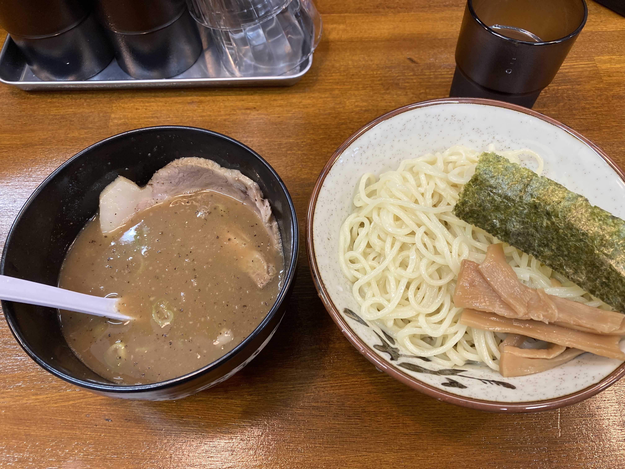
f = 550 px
Find the depth of the chashu pork slice. [centimetres] Reply in plain English.
Answer: Seen from the camera, the chashu pork slice lies at a depth of 33.8 cm.
